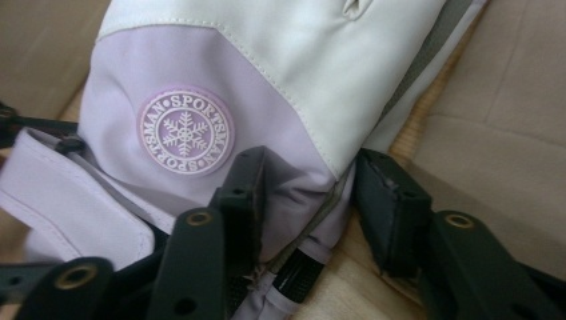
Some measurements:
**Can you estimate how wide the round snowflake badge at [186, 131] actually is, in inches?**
1.2 inches

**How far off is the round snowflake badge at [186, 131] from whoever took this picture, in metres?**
Estimated at 0.097 metres.

